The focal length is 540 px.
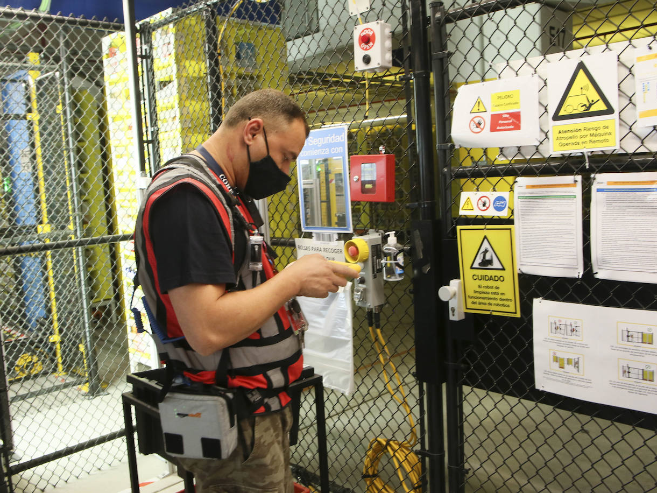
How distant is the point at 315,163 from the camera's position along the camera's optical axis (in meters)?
2.53

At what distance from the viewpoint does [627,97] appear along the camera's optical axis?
63.8 inches

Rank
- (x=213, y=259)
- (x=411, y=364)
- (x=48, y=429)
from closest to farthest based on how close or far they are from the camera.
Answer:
(x=213, y=259)
(x=48, y=429)
(x=411, y=364)

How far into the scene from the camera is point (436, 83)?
203 cm

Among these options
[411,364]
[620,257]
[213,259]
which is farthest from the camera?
[411,364]

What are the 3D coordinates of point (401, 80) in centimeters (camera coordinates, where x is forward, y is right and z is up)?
(219, 29, 67)

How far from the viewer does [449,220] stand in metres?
2.09

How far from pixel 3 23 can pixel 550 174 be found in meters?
4.88

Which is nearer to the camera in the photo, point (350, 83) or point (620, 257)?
point (620, 257)

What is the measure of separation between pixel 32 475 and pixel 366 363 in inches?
113

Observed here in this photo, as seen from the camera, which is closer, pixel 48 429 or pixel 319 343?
pixel 319 343

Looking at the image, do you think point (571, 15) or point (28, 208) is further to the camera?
point (28, 208)

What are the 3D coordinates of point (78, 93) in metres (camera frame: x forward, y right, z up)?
(7.08, -3.27, 2.00)

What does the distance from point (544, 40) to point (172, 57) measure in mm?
2035

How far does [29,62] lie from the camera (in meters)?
4.60

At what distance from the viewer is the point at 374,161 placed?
2240 millimetres

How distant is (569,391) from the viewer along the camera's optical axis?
1826 millimetres

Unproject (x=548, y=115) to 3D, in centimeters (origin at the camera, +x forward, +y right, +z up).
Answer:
(177, 71, 42)

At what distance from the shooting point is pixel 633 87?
161 cm

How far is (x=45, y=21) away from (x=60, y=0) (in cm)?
168

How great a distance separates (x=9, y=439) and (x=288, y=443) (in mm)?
2498

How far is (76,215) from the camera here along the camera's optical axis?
4498 mm

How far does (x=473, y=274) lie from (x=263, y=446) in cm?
96
